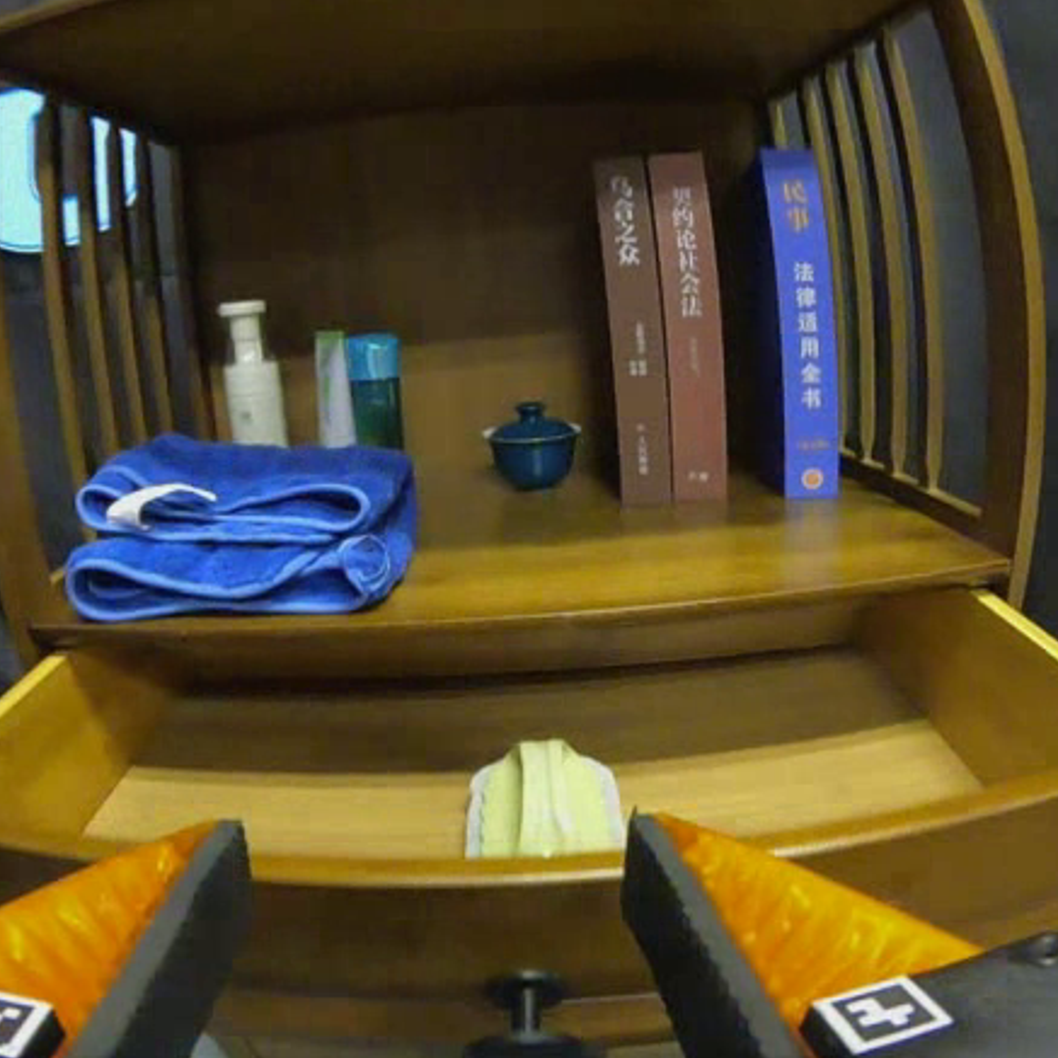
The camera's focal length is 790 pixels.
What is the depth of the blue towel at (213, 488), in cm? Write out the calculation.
True span ≈ 17.3 cm
Opposite edges: (83, 484), (403, 496)
Span in the image = √((403 - 83)² + (496 - 484)²) = 320 px
Depth = focal length · true span / span in the image = 790 · 17.3 / 320 = 42.7 cm
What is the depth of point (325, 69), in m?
0.475
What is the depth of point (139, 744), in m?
0.438
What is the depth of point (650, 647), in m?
0.482
